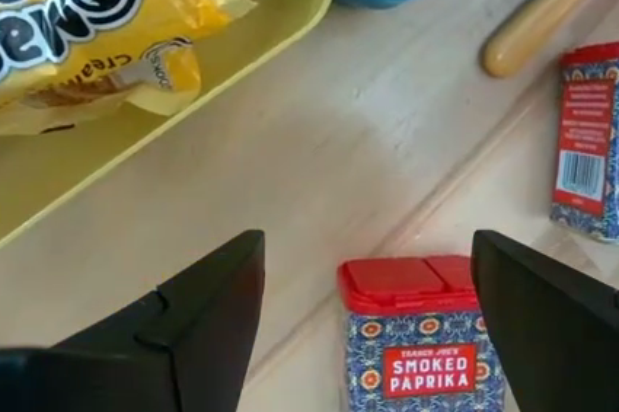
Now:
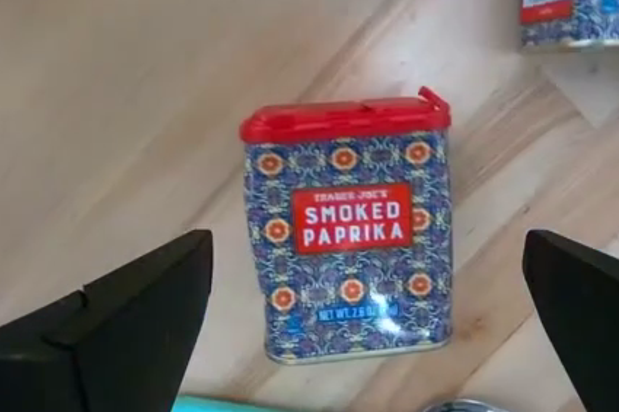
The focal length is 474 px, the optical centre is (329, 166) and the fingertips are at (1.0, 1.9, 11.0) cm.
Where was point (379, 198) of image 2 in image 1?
[451, 355]
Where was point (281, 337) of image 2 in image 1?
out of view
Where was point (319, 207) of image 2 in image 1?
[405, 361]
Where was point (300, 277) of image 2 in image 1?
out of view
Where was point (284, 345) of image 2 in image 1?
out of view
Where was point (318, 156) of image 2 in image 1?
[409, 324]
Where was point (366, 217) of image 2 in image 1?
[440, 369]
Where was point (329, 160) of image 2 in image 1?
[417, 327]
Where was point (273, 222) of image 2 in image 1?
[367, 372]
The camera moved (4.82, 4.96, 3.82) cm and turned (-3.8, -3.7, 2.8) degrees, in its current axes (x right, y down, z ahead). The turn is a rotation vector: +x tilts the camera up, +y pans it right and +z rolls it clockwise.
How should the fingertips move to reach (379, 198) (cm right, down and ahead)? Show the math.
Same point in image 1: (451, 355)
Lens distortion: small
With the camera's turn undone = (451, 355) rotated by (3.8, 3.7, -2.8) degrees = (489, 316)
Parallax in y = 316 - 198 = 118 px
Pixels from centre = 316 - 166 = 150 px
Depth = (focal length * move down - pixels from centre * move ahead) / parallax = (474 * 4.96 - 150 * 3.82) / 118 = (2351.04 - 573) / 118 = 1778.04 / 118 = 15.1 cm
Right of the camera = (x - centre x) * depth / focal length = (379 - 329) * 15.1 / 474 = 1.6 cm
Down from the camera = (y - centre y) * depth / focal length = (198 - 166) * 15.1 / 474 = 1.0 cm
Offset = (right, down, depth) - fingertips = (1.6, 1.0, 15.1) - (1.0, 1.9, 11.0) = (0.6, -0.9, 4.1) cm
Is that point where the fingertips would close? no
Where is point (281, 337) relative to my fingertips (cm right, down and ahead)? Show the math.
Same point in image 1: out of view, so can't triangulate
Estimated depth ≈ 15.3 cm
Right of the camera = (x - centre x) * depth / focal length = (281 - 329) * 15.3 / 474 = -1.5 cm
Down from the camera = (y - centre y) * depth / focal length = (337 - 166) * 15.3 / 474 = 5.5 cm
Offset = (right, down, depth) - fingertips = (-1.5, 5.5, 15.3) - (1.0, 1.9, 11.0) = (-2.5, 3.6, 4.3) cm
Is that point where the fingertips would close? no
